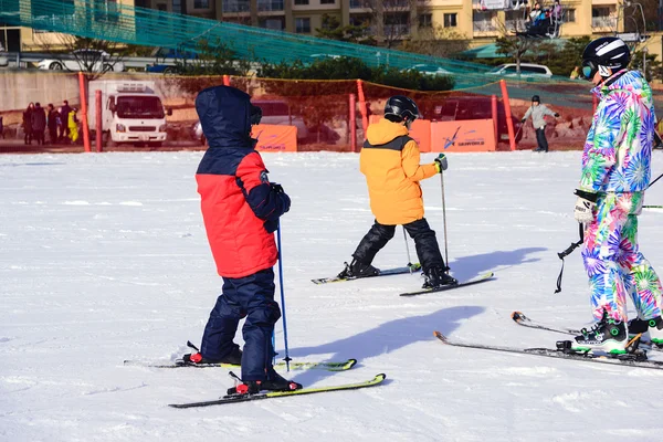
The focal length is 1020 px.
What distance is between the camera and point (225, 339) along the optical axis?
508cm

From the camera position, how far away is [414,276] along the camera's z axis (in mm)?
8227

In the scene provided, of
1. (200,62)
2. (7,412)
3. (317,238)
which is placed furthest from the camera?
(200,62)

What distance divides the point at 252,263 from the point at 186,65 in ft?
95.7

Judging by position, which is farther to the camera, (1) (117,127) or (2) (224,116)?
(1) (117,127)

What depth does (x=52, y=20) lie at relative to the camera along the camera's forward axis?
34.4m

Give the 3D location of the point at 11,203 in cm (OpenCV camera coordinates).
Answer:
(-405, -22, 1289)

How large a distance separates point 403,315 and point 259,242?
2.31 m

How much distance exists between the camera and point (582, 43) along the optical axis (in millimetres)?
50875

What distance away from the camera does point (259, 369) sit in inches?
181

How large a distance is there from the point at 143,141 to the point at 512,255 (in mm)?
15029

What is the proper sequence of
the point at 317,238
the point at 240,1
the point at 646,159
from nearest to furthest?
1. the point at 646,159
2. the point at 317,238
3. the point at 240,1

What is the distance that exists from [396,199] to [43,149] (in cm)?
1656

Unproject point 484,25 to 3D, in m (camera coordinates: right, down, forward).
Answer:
(9.24, -11.78, 61.44)

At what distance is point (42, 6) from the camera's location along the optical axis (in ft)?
113

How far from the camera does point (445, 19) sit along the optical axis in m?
62.2

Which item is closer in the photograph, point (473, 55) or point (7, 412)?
point (7, 412)

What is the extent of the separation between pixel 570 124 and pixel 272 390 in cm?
2179

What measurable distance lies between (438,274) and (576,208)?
2404 mm

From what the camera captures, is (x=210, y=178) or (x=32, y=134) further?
(x=32, y=134)

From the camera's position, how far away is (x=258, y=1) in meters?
63.6

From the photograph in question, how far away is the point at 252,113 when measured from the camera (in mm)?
4633

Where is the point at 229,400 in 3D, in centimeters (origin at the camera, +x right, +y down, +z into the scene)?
(-46, 81, 457)
